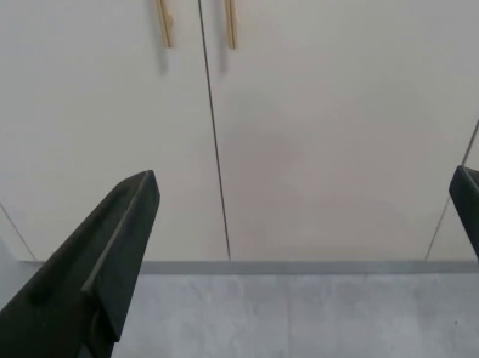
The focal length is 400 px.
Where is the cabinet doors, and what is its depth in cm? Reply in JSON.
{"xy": [291, 98], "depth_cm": 55.5}
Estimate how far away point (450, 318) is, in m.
0.799
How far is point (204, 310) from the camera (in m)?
0.821
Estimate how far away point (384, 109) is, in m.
0.568
